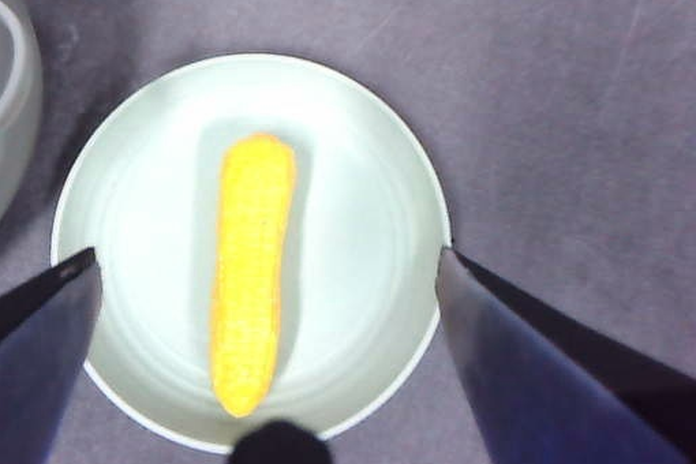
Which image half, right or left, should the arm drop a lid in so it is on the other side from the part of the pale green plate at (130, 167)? right
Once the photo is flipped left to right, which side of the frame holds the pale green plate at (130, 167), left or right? right
